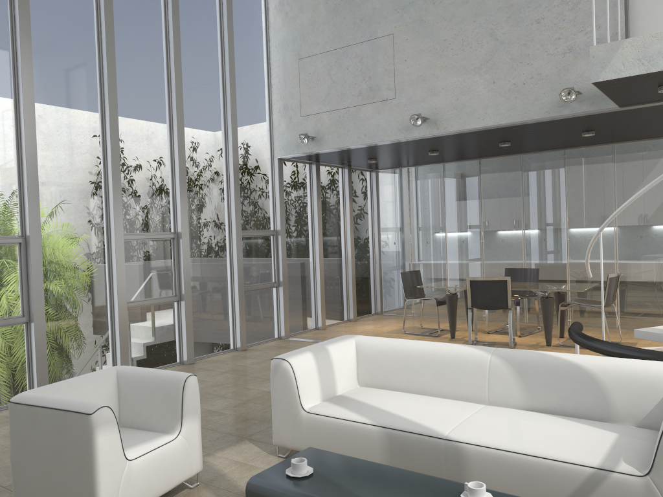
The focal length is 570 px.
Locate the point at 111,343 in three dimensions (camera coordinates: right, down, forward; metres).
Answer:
(-2.42, 1.05, 6.32)

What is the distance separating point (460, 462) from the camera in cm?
314

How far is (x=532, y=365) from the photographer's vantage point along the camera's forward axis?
3620 millimetres

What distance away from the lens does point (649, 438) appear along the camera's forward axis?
304 cm

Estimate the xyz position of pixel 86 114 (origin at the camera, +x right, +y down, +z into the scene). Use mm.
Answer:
(-2615, -1427, 6126)

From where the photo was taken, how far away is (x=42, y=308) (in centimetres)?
560

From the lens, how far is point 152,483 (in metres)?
3.17

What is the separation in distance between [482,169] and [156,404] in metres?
7.28

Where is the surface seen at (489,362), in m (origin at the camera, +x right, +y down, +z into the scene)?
(1.04, 0.75, 3.78)

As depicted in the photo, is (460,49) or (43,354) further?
(460,49)

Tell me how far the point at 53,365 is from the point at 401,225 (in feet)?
20.8

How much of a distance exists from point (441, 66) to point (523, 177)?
3.02 meters

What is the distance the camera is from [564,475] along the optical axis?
9.25ft

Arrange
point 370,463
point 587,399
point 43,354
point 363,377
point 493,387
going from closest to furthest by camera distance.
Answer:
point 370,463 → point 587,399 → point 493,387 → point 363,377 → point 43,354

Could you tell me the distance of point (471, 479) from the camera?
10.2 ft

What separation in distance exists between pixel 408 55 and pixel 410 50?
0.07 meters

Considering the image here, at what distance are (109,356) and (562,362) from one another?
4.77 m

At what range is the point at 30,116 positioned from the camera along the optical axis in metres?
5.53

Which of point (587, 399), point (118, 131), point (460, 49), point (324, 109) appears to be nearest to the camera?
point (587, 399)

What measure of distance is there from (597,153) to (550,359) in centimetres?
586

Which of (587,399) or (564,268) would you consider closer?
(587,399)

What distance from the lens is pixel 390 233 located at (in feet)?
34.6
